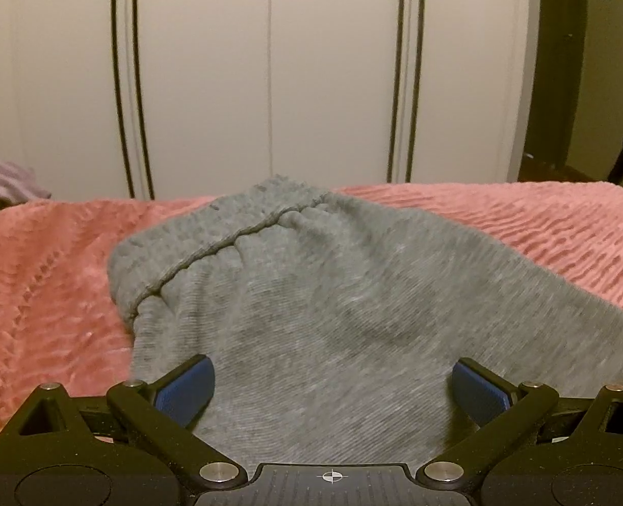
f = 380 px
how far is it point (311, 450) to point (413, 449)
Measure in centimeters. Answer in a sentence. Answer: Measured in 3D, the distance from point (311, 450) to point (413, 449) is 3.7 cm.
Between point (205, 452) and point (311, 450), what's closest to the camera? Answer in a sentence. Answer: Between point (205, 452) and point (311, 450), the one closer to the camera is point (205, 452).
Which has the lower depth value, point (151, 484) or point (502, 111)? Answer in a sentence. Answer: In the comparison between point (151, 484) and point (502, 111), the closer to the camera is point (151, 484).
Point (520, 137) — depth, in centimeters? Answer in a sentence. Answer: As far as I can tell, point (520, 137) is 115.0 cm from the camera.
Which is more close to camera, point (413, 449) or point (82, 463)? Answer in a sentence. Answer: Between point (413, 449) and point (82, 463), the one more in the foreground is point (82, 463).
